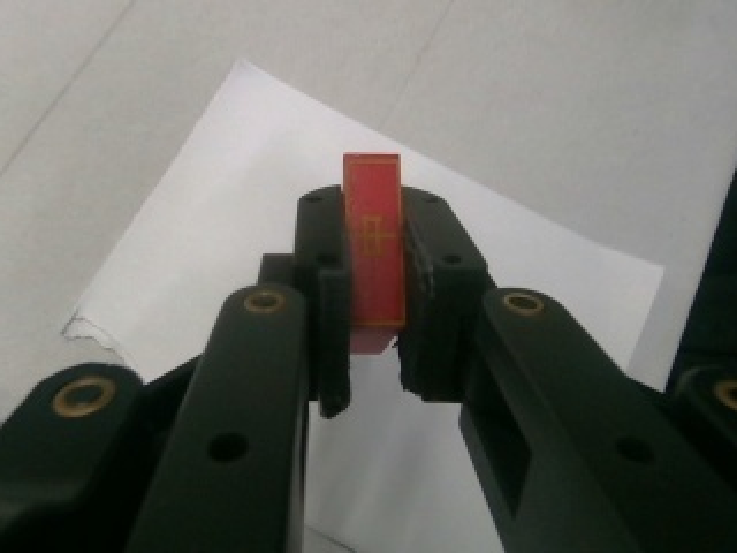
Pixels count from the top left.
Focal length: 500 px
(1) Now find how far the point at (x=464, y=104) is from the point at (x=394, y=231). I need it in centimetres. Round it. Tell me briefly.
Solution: My estimate is 8 cm.
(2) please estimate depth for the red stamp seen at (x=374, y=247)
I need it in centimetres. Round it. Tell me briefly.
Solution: The depth is 10 cm.
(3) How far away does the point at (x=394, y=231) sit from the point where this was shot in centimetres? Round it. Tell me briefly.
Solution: It's about 10 cm away.
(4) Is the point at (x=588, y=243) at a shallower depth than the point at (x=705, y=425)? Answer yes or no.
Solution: no
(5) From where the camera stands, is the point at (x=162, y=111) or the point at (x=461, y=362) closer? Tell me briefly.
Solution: I'd say the point at (x=461, y=362).
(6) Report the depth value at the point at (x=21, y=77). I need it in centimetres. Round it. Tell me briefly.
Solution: That's 15 cm.
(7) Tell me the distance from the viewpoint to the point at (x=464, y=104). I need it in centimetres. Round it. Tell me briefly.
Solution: It's about 16 cm away.
